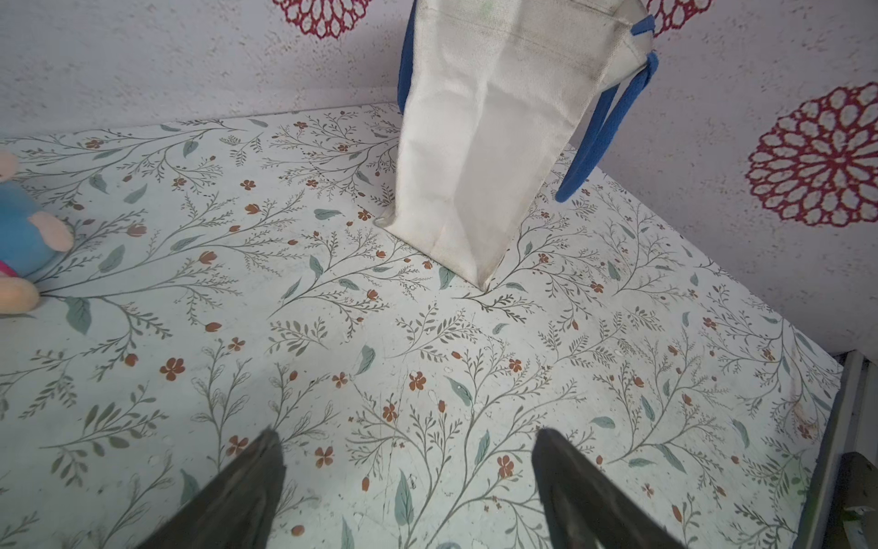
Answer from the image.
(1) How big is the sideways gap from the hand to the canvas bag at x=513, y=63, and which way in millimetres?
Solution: From here, 69 mm to the right.
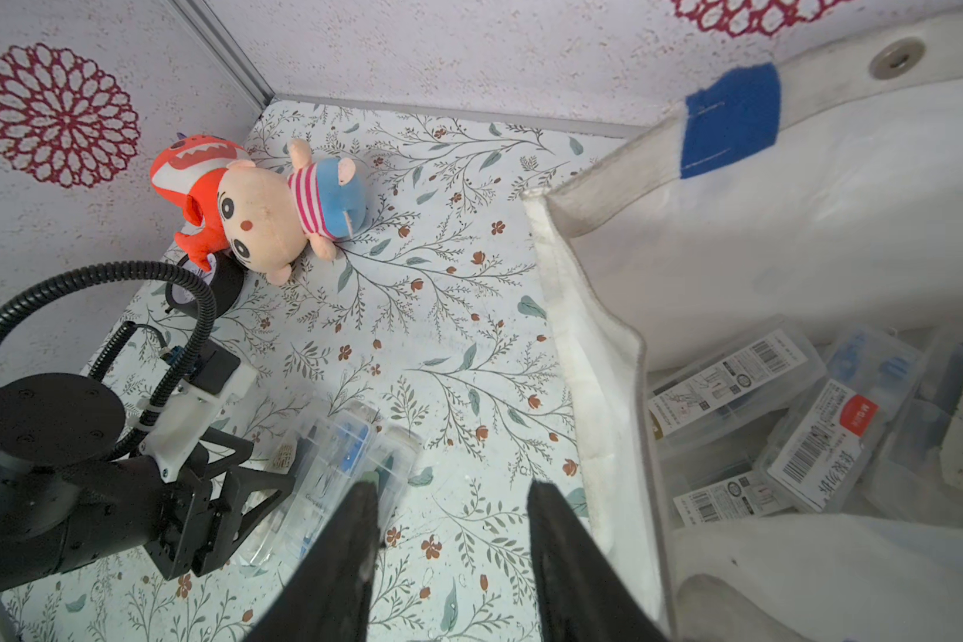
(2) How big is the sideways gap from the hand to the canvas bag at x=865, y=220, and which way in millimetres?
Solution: From here, 229 mm to the right.
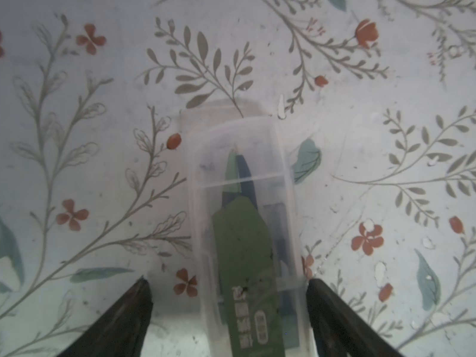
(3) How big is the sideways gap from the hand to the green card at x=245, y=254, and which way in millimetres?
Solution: From here, 4 mm to the right.
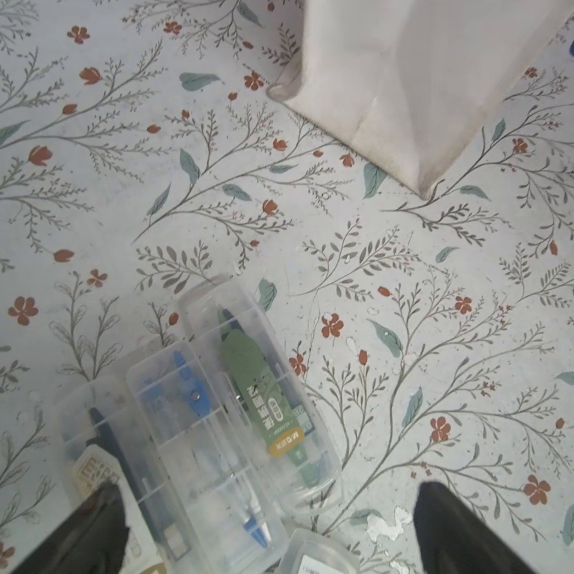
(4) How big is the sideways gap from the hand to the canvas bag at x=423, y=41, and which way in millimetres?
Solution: From here, 83 mm to the right.
